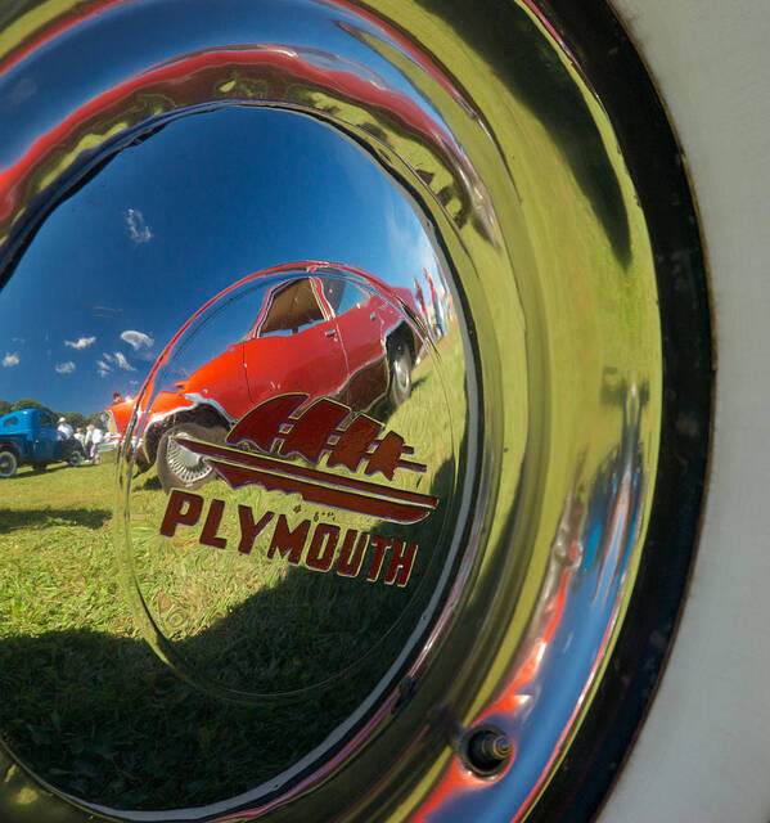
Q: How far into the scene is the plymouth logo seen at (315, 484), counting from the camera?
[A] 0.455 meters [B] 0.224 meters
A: [A] 0.455 meters
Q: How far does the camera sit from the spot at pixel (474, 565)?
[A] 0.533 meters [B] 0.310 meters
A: [A] 0.533 meters
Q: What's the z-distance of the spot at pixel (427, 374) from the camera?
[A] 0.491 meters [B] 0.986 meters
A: [A] 0.491 meters
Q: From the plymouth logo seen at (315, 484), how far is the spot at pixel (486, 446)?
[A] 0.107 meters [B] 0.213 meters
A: [A] 0.107 meters
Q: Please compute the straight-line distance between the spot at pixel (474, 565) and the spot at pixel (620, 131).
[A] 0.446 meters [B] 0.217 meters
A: [B] 0.217 meters
